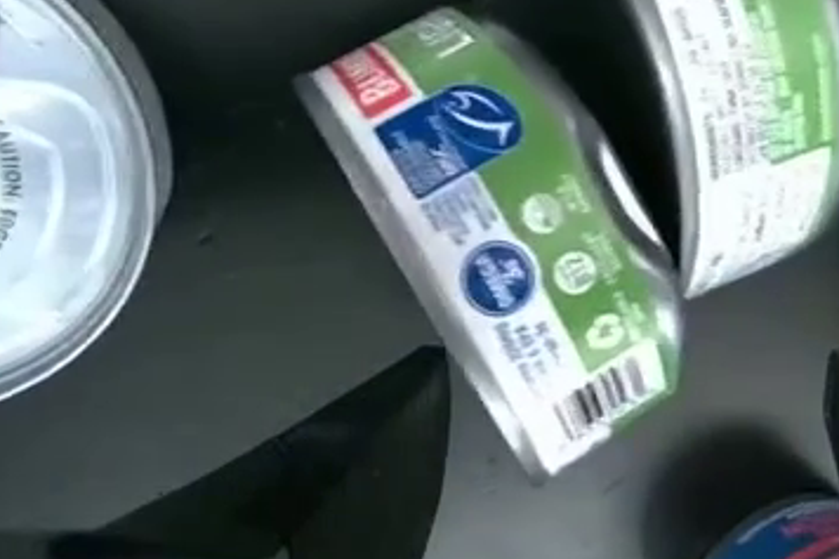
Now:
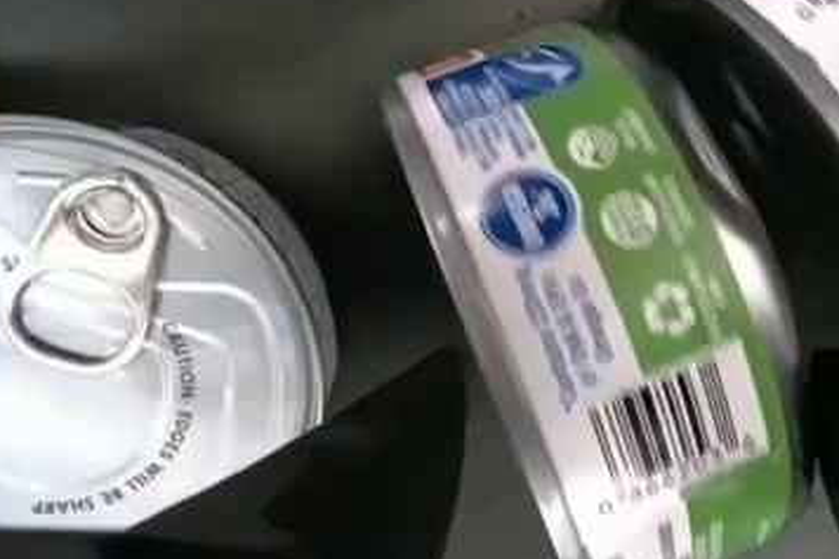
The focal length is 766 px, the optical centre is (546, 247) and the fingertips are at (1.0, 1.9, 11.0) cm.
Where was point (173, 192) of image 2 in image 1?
out of view
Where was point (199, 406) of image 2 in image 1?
[24, 206]
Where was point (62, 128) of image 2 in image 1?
out of view
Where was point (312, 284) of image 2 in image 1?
[150, 102]
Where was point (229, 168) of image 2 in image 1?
out of view
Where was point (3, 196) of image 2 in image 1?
out of view
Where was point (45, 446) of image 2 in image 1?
out of view
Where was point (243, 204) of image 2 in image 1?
[81, 9]
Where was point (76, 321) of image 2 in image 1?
out of view
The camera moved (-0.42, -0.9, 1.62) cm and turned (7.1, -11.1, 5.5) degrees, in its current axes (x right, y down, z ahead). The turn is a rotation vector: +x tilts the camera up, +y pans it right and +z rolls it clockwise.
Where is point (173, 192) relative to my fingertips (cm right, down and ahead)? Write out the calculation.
Same point in image 1: out of view, so can't triangulate
Depth ≈ 11.8 cm
Right of the camera = (x − centre x) × depth ÷ focal length = (173 − 546) × 11.8 ÷ 766 = -5.7 cm
Down from the camera = (y − centre y) × depth ÷ focal length = (192 − 247) × 11.8 ÷ 766 = -0.8 cm
Offset = (right, down, depth) − fingertips = (-5.7, -0.8, 11.8) − (1.0, 1.9, 11.0) = (-6.7, -2.7, 0.8) cm
Between the fingers? no
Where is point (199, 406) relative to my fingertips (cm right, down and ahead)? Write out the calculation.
Same point in image 1: (24, 206)
Lens distortion: small
With the camera's turn undone = (24, 206) rotated by (-7.1, 11.1, -5.5) degrees = (219, 339)
Disparity in y = 339 − 406 = -67 px
Pixels from centre = 339 − 247 = 92 px
Depth = (focal length × move down − pixels from centre × move ahead) ÷ disparity = (766 × (-0.9) − 92 × 1.62) ÷ (-67) = (-689.4 − 149.04) ÷ (-67) = -838.44 ÷ (-67) = 12.5 cm
Right of the camera = (x − centre x) × depth ÷ focal length = (199 − 546) × 12.5 ÷ 766 = -5.7 cm
Down from the camera = (y − centre y) × depth ÷ focal length = (406 − 247) × 12.5 ÷ 766 = 2.6 cm
Offset = (right, down, depth) − fingertips = (-5.7, 2.6, 12.5) − (1.0, 1.9, 11.0) = (-6.7, 0.7, 1.5) cm
Between the fingers? no
